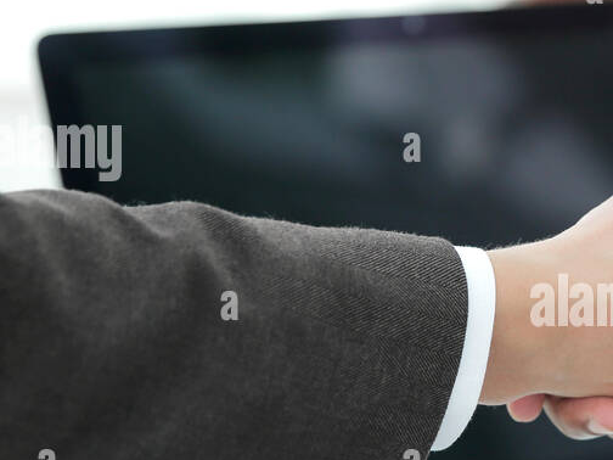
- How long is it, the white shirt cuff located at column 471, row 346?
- 3.8 in
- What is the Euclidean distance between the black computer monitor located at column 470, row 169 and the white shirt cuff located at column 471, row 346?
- 9.3 in
